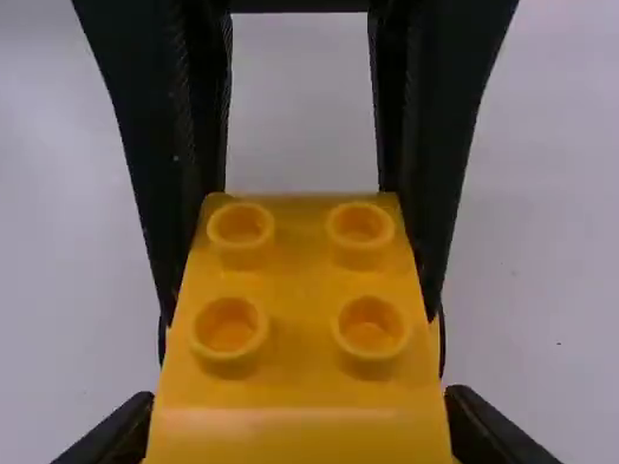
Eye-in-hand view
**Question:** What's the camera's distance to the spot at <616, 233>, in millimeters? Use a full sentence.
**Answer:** The spot at <616, 233> appears at a camera distance of 154 mm.

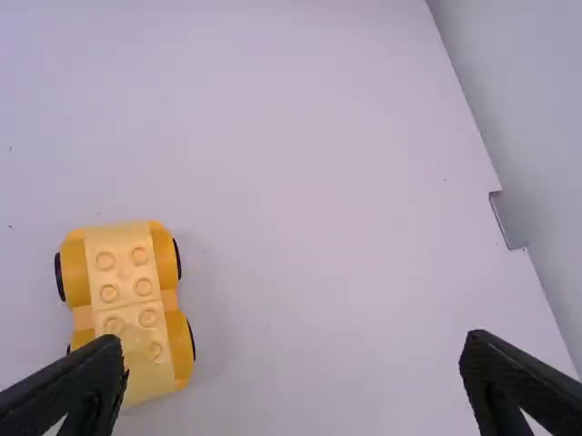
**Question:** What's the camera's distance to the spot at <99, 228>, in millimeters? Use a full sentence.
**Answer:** The spot at <99, 228> appears at a camera distance of 186 mm.

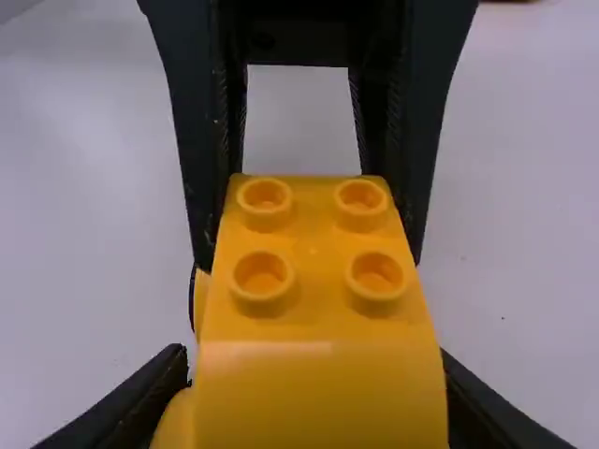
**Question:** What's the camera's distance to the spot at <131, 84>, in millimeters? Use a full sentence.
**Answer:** The spot at <131, 84> appears at a camera distance of 230 mm.

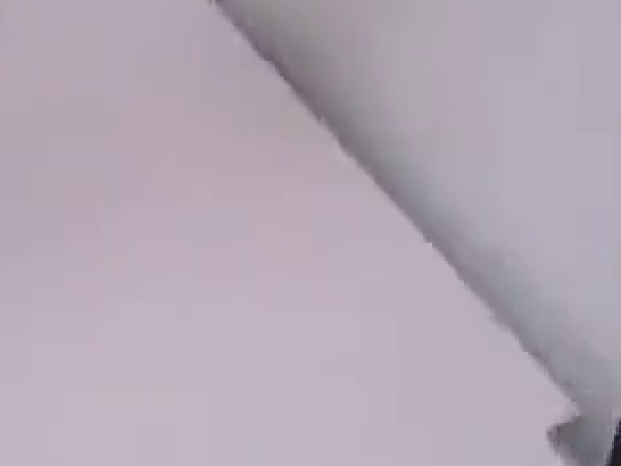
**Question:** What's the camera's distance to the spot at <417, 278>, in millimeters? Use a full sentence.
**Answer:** The spot at <417, 278> appears at a camera distance of 481 mm.

